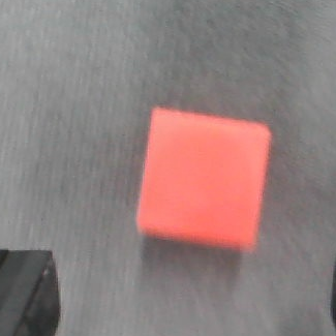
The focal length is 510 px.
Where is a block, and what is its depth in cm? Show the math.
Location: (203, 178)
Edges: (143, 171), (264, 188)
Span in the image = sqrt((264 - 143)**2 + (188 - 171)**2) = 122 px
True span ~ 3.5 cm
Depth = focal length * true span / span in the image = 510 * 3.5 / 122 = 14.6 cm
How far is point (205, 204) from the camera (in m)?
0.14
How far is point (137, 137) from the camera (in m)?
0.18
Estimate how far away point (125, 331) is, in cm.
17.4
